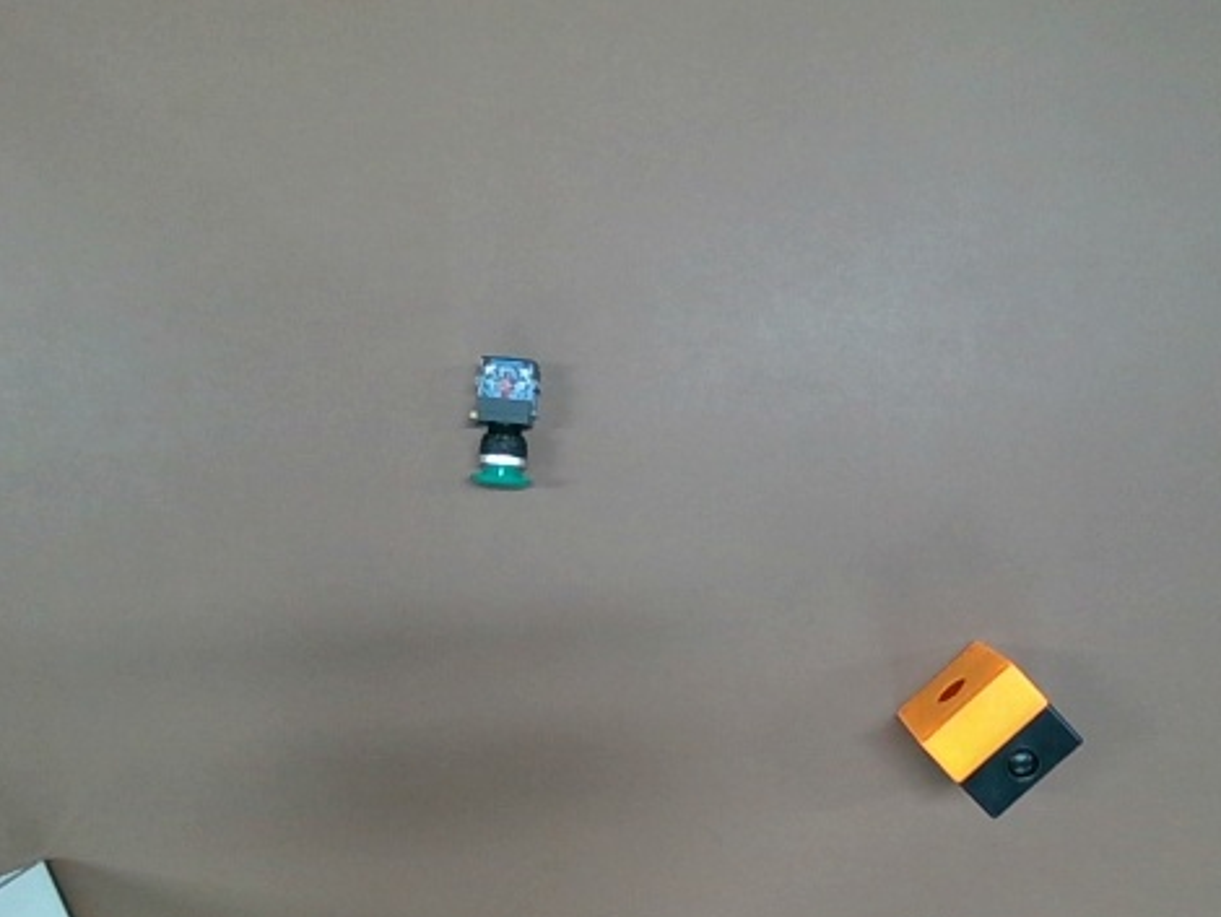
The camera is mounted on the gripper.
Operator: Hey, how wide's the orange block located at (980, 700)?
Robot: 6.9cm
Operator: Work out how far the orange block located at (980, 700) is from the camera's viewpoint.
Robot: 58.5cm
